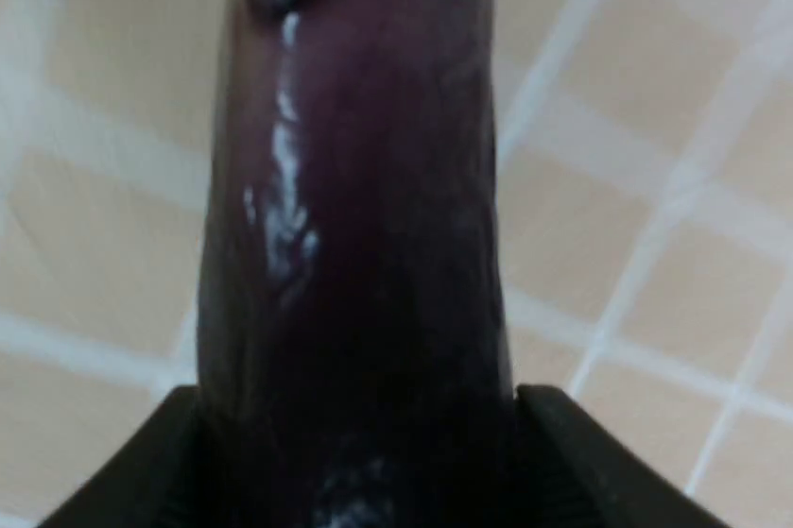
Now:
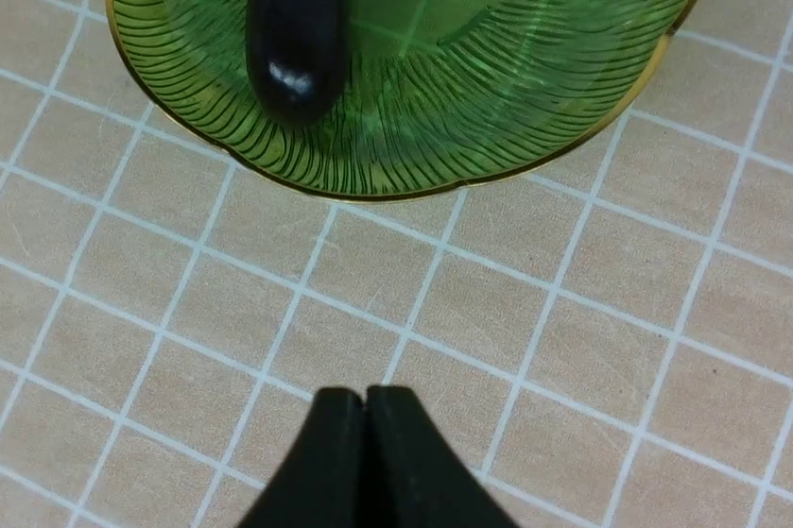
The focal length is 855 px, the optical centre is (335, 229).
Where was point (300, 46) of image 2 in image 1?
out of view
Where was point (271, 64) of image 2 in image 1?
out of view
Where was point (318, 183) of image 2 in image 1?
out of view
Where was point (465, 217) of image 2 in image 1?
out of view
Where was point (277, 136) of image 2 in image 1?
out of view
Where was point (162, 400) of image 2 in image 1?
out of view
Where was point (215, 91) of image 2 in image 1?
out of view
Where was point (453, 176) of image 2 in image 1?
out of view
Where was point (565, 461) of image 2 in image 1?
out of view
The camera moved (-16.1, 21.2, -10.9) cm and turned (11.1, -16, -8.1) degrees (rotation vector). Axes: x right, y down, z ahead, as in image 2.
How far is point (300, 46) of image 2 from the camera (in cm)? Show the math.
Same point in image 1: out of view, so can't triangulate
Estimated depth ≈ 34.5 cm
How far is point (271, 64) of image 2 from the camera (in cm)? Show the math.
Same point in image 1: out of view, so can't triangulate
Estimated depth ≈ 34.7 cm
